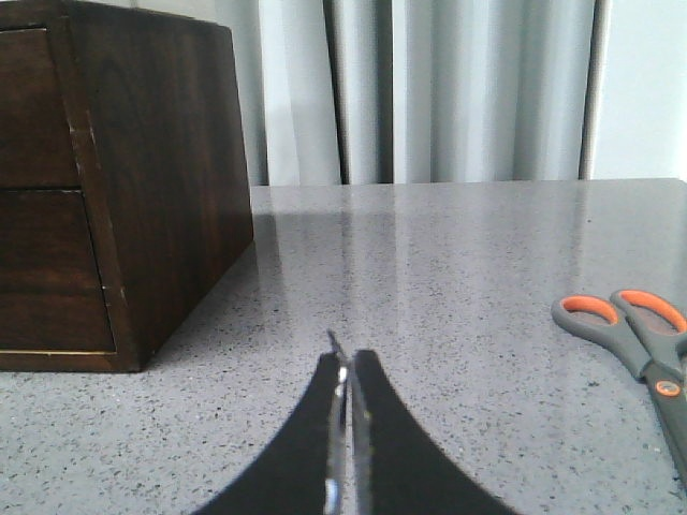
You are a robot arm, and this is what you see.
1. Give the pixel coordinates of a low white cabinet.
I can't find the low white cabinet in this picture.
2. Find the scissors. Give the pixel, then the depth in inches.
639,343, 12.0 inches
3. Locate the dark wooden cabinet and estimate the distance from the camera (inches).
161,172, 13.3 inches
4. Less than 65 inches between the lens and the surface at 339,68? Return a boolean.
True
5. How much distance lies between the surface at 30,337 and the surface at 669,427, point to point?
13.5 inches
